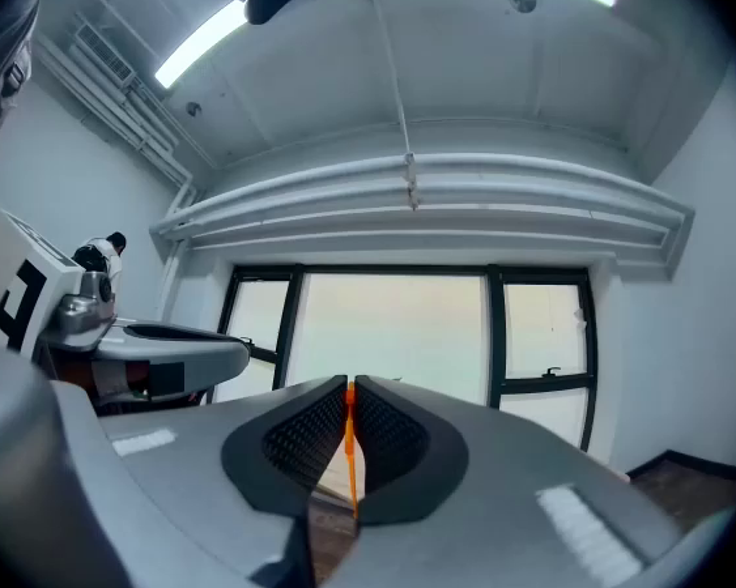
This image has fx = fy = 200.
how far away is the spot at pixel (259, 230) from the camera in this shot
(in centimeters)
162.9cm

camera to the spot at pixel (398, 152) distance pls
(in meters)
1.413m

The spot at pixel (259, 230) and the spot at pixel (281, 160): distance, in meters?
0.872m

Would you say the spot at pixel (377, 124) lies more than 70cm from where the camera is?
Yep

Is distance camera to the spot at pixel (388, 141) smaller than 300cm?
Yep

